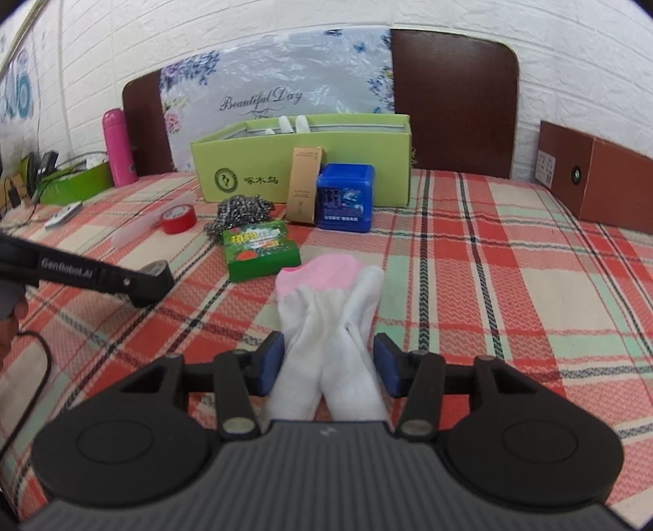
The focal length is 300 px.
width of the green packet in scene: 5.9 centimeters.
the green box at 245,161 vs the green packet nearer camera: The green packet.
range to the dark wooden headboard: 39.1 centimeters.
